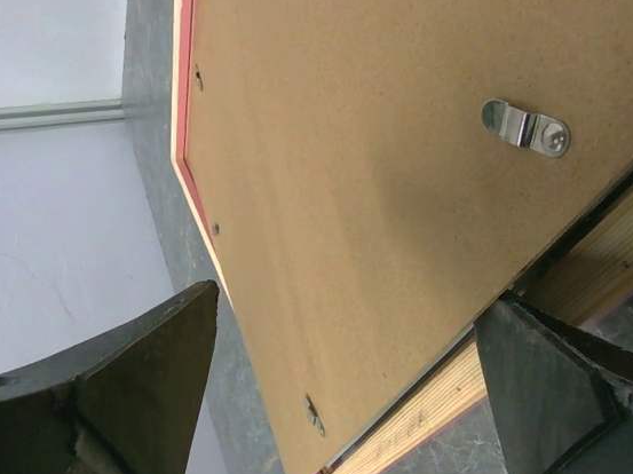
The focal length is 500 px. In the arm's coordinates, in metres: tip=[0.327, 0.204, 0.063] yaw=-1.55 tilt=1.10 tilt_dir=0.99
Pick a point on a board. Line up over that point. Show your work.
Board: at (384, 215)
Going straight down, the gripper lands at: (436, 264)
Gap right in the image ~ -0.032 m
Gap up in the image ~ 0.009 m
Image right, in the arm's axes = (cos(yaw), sin(yaw)) = (cos(-1.55), sin(-1.55)) = (0.021, -1.000)
Image up, in the arm's axes = (-sin(yaw), cos(yaw)) = (1.000, 0.021)
Move = gap right * image right + gap up * image up = -0.032 * (0.021, -1.000) + 0.009 * (1.000, 0.021) = (0.008, 0.032) m
Target = tip + move = (0.327, 0.204) + (0.008, 0.032) = (0.335, 0.236) m
Distance to move = sqrt(0.008**2 + 0.032**2) = 0.033 m
Lined up before moving (within 0.02 m)? 0.033 >= 0.02, so no
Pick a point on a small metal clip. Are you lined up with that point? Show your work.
Small metal clip: at (536, 131)
Going straight down, the gripper lands at: (436, 264)
Gap right in the image ~ 0.033 m
Gap up in the image ~ 0.049 m
Image right, in the arm's axes = (cos(yaw), sin(yaw)) = (cos(-1.55), sin(-1.55)) = (0.021, -1.000)
Image up, in the arm's axes = (-sin(yaw), cos(yaw)) = (1.000, 0.021)
Move = gap right * image right + gap up * image up = 0.033 * (0.021, -1.000) + 0.049 * (1.000, 0.021) = (0.050, -0.032) m
Target = tip + move = (0.327, 0.204) + (0.050, -0.032) = (0.377, 0.172) m
Distance to move = sqrt(0.050**2 + (-0.032)**2) = 0.059 m
Lined up (within 0.02 m)? 0.059 >= 0.02, so no
